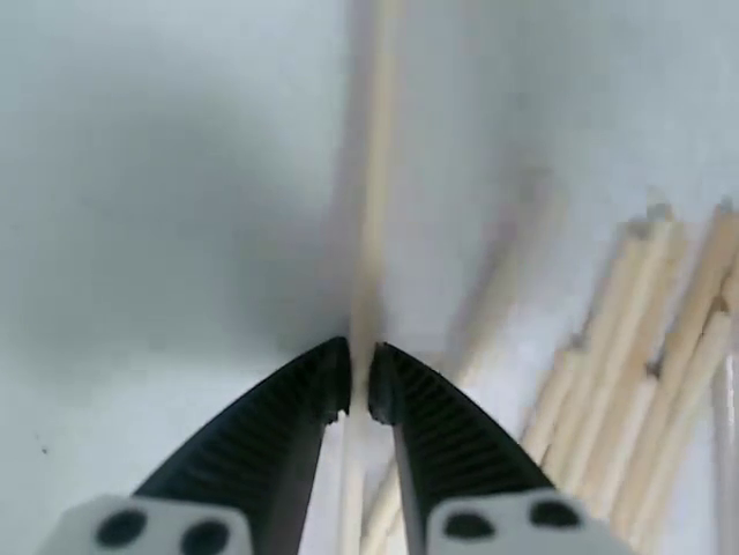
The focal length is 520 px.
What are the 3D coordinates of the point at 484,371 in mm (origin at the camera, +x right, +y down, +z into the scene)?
(26, 23, 130)

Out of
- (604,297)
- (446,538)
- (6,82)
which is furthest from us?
(604,297)

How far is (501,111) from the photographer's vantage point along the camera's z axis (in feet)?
0.37

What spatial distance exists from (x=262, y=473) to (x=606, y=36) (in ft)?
0.37

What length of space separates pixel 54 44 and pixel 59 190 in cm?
2.8

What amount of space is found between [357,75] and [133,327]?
0.243 feet

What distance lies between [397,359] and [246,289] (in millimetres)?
38

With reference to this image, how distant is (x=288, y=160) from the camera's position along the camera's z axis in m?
0.11

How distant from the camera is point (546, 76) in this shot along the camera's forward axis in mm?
113

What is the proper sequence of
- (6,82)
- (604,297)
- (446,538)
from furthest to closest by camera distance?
(604,297), (6,82), (446,538)

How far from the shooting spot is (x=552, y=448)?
0.444ft

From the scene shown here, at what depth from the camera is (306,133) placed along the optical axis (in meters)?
0.11

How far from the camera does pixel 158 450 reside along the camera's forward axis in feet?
0.41

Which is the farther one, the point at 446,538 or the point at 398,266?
the point at 398,266

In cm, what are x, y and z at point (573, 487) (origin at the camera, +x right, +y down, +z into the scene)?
(5.1, 5.5, 13.8)

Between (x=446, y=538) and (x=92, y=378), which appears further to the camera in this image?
(x=92, y=378)

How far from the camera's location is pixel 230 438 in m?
0.09

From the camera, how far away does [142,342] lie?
0.387 feet

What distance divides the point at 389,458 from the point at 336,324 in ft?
0.12

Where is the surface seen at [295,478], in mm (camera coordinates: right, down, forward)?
(-16, 36, 95)

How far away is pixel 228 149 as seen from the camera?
0.11 m

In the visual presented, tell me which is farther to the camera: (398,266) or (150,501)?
(398,266)
